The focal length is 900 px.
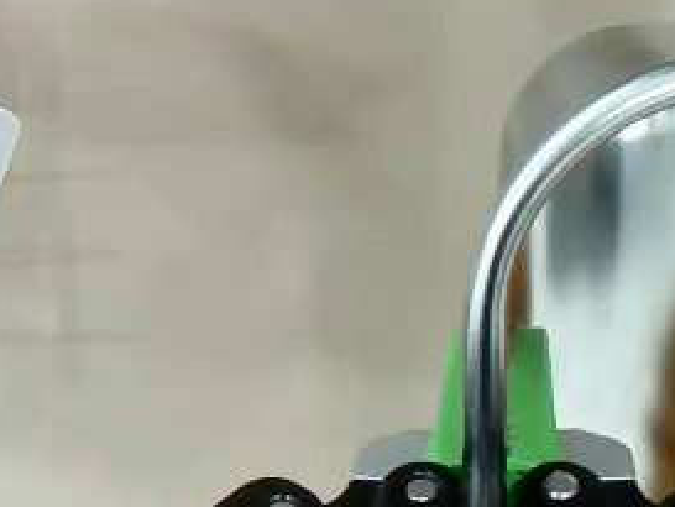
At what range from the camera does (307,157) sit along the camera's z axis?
345 mm

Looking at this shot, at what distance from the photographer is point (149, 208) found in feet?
1.171

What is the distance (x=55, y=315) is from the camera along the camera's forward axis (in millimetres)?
380

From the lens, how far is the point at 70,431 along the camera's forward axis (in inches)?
15.90

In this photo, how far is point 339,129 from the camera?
1.115ft

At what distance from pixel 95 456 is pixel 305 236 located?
15.4 cm

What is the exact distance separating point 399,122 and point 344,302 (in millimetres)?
79

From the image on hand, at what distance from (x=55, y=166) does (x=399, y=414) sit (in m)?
0.178

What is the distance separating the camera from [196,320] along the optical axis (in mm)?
376

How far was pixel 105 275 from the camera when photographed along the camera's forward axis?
37.0cm

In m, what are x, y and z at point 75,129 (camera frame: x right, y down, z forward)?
(-0.105, -0.047, 0.346)

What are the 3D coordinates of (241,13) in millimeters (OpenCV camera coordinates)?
(-37, -88, 324)

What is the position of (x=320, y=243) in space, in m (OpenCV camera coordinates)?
(-0.007, -0.004, 0.359)

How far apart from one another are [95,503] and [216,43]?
0.232 meters

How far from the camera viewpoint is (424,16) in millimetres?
320

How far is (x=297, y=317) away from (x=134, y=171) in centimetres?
8.9

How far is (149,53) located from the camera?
33.2cm
